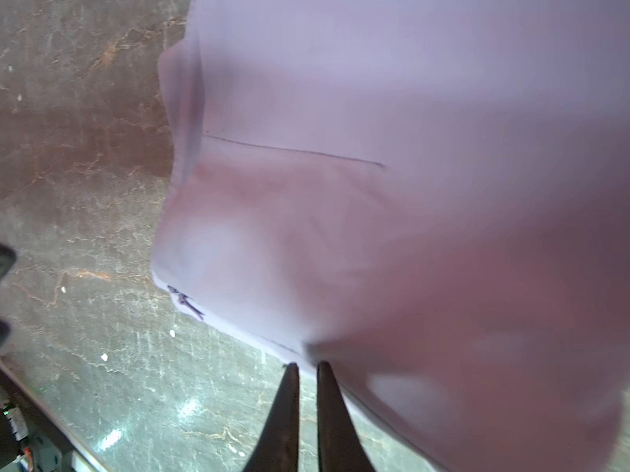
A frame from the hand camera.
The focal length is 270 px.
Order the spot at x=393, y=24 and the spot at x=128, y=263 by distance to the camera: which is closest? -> spot at x=393, y=24
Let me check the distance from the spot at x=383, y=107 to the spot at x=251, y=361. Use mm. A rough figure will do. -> 162
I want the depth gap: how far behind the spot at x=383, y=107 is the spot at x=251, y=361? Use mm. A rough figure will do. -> 71
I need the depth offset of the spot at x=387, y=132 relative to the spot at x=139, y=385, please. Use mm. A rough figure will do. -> -122
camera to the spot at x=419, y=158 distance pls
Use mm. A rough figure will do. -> 106
